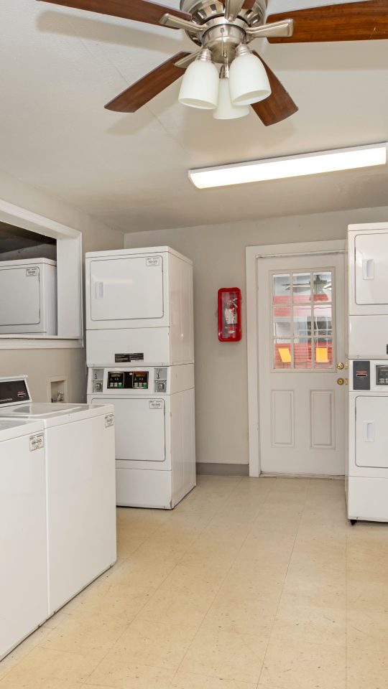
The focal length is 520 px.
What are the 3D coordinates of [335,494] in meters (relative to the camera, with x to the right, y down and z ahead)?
(1.17, 1.24, 4.30)

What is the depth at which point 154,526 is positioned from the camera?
365 cm

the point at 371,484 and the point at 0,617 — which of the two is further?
the point at 371,484

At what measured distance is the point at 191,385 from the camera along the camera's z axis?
461cm

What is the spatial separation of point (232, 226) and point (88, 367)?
1948mm

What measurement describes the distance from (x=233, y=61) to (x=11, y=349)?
2505 mm

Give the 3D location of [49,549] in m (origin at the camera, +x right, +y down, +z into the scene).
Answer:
(-0.66, 0.93, 2.38)

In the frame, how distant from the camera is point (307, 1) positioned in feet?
6.10

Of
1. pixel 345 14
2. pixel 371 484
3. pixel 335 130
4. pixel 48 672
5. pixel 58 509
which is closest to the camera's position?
pixel 345 14

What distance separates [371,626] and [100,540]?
4.60 ft

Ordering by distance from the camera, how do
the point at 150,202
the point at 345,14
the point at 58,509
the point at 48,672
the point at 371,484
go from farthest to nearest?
1. the point at 150,202
2. the point at 371,484
3. the point at 58,509
4. the point at 48,672
5. the point at 345,14

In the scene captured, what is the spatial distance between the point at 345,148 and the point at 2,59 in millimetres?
2011

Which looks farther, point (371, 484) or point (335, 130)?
point (371, 484)

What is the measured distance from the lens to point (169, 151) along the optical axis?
3.20m

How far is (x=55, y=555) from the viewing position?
7.95 ft

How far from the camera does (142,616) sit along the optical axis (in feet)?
7.97

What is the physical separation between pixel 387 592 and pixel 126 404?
2.23 metres

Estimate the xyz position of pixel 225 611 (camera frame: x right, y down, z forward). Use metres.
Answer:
(0.15, 1.27, 2.46)

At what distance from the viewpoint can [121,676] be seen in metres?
1.99

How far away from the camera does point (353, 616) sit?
7.86ft

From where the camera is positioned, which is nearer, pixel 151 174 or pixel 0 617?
pixel 0 617

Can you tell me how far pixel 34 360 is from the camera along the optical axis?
3.79m

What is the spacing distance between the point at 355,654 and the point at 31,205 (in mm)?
3334
